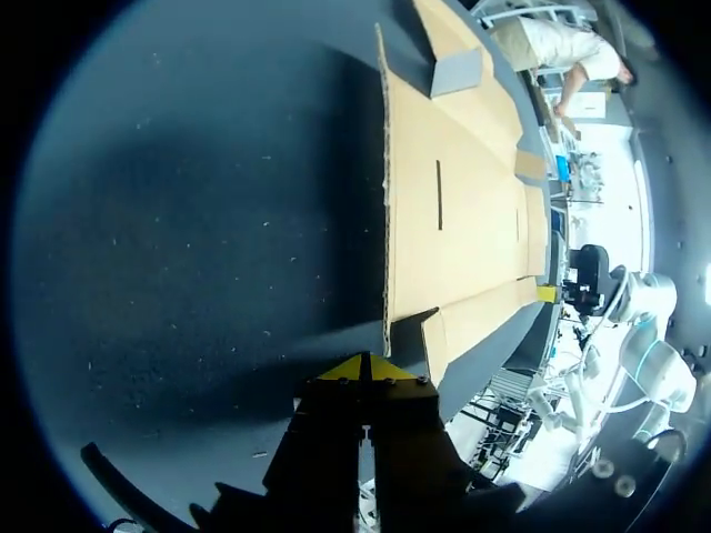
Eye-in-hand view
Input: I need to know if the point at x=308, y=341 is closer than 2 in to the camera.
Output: No.
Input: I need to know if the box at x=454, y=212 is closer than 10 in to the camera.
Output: Yes.
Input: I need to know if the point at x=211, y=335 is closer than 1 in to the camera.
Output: No.
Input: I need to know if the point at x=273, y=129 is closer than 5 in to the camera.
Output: Yes.
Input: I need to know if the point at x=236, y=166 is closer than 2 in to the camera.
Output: No.
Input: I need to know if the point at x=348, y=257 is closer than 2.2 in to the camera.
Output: No.
